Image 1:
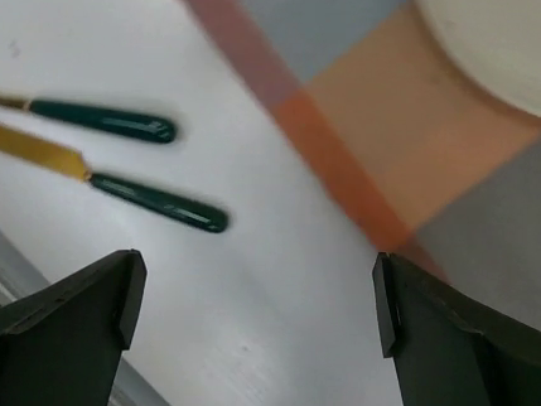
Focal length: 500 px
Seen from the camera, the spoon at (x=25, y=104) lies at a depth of 28 cm.
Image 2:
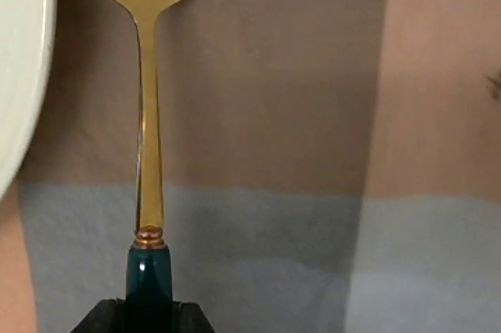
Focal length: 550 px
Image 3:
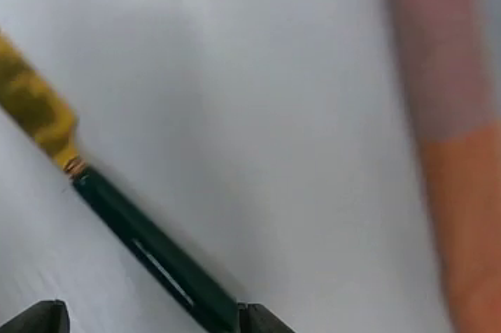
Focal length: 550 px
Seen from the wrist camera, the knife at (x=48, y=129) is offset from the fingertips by 3 cm to the left.
